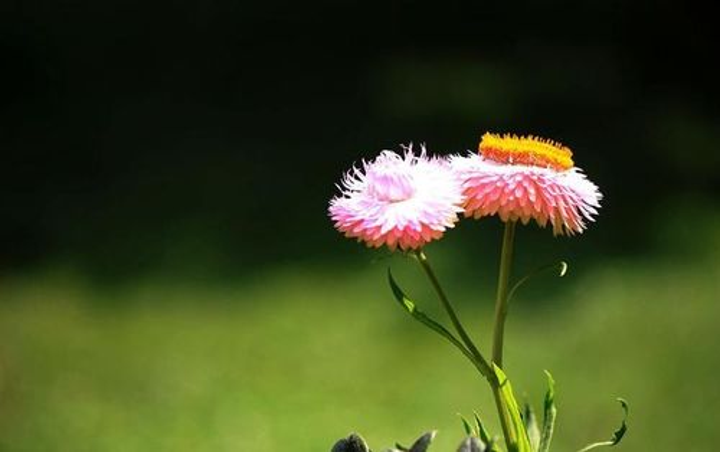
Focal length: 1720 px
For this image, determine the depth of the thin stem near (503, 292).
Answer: about 0.583 m
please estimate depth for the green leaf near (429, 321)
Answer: about 0.582 m
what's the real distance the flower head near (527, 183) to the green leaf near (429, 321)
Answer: about 0.058 m
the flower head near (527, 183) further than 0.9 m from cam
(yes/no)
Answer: no
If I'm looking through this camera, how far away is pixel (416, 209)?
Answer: about 0.551 m
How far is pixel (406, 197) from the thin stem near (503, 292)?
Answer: about 0.052 m
